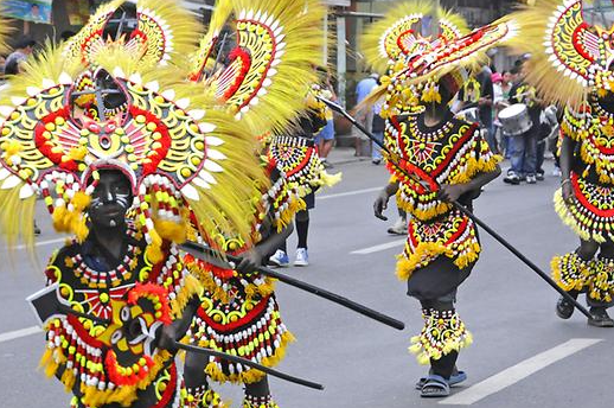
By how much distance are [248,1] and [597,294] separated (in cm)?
490

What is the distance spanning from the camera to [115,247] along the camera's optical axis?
464 centimetres

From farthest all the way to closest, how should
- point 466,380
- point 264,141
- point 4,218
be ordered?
point 466,380, point 264,141, point 4,218

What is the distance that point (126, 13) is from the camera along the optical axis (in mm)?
7558

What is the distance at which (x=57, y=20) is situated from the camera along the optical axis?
81.7ft

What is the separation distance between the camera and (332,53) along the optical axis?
6.34m

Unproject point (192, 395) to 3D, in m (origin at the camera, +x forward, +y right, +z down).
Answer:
(6.02, -0.45, 0.76)

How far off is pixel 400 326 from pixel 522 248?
974 centimetres

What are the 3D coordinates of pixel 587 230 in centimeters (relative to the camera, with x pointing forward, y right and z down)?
(1012, 184, 18)

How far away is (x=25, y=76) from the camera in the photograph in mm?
4824

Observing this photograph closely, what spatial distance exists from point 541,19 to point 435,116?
5.53ft

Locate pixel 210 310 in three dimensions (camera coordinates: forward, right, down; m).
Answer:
(6.10, -0.39, 0.43)

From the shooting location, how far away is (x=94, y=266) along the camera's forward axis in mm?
4627

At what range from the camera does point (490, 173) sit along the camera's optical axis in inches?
313

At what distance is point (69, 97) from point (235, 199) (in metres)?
0.60

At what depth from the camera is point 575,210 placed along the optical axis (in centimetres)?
1024

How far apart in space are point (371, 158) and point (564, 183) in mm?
17409

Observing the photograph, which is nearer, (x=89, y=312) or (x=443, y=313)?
(x=89, y=312)

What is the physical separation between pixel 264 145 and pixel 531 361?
3643mm

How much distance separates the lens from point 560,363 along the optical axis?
893 centimetres

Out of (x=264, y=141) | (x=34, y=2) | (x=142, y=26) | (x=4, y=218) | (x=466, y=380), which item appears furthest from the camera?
(x=34, y=2)

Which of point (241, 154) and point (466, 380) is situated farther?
point (466, 380)

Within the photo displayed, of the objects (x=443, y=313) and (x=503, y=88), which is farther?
(x=503, y=88)
